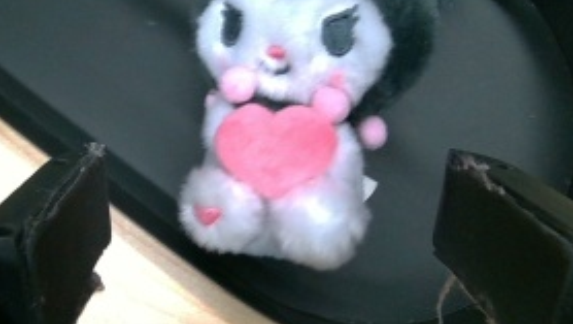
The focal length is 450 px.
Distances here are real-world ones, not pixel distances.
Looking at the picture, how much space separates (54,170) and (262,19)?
7.0cm

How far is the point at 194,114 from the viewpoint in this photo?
0.544 ft

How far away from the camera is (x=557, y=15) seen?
0.557ft

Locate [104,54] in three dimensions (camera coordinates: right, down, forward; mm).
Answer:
(-71, -42, 165)

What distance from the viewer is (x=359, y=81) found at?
12.4cm

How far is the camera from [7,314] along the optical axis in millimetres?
63

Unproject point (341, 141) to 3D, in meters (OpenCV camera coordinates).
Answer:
(0.014, -0.006, 0.123)

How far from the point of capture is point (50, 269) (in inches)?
2.67

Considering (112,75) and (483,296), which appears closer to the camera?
(483,296)

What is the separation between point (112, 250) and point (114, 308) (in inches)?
0.83

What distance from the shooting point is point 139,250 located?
16.1cm

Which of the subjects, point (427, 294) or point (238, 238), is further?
point (427, 294)

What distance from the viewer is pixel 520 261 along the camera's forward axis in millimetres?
79

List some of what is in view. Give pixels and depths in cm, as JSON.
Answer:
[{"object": "plush toy", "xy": [283, 106], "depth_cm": 12.5}]

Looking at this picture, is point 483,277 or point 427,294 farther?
point 427,294

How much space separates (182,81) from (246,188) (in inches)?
2.72

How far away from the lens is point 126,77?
165 mm

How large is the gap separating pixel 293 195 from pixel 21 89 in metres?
0.120
